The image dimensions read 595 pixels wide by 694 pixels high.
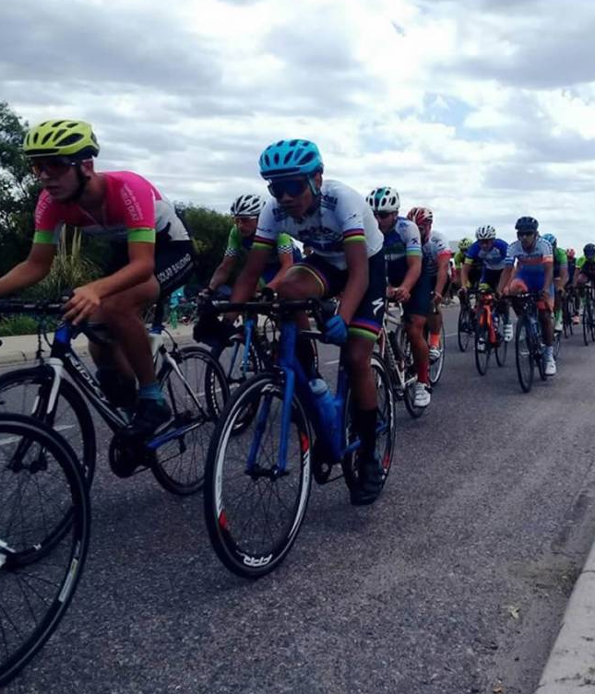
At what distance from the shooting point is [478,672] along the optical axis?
3.13 m

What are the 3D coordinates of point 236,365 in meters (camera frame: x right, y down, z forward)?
(-0.51, 0.16, 7.08)

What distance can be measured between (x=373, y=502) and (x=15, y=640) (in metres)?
2.63

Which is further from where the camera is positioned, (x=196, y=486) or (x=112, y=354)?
(x=196, y=486)

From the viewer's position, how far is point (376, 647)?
3.31 m

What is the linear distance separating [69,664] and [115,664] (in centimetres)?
17

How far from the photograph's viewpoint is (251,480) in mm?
4088

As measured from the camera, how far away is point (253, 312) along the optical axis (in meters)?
4.17

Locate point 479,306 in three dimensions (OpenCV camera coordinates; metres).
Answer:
(2.62, -0.59, 12.10)

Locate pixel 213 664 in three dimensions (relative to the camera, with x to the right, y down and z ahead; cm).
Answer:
(-32, 120, 317)

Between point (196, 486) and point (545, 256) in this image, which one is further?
point (545, 256)

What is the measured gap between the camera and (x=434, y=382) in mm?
10418

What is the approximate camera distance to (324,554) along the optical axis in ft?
14.3

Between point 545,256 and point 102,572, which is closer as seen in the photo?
point 102,572

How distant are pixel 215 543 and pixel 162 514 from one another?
4.46 ft

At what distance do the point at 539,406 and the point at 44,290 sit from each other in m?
13.5

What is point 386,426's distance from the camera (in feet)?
18.1

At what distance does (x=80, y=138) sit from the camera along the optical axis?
12.9 feet

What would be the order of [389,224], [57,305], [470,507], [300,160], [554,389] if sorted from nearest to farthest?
[57,305] < [300,160] < [470,507] < [389,224] < [554,389]

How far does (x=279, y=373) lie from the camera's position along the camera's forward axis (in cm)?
415

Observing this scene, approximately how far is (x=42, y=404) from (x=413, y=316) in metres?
5.34

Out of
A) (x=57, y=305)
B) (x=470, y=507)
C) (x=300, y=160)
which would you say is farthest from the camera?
(x=470, y=507)

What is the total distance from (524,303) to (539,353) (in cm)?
68
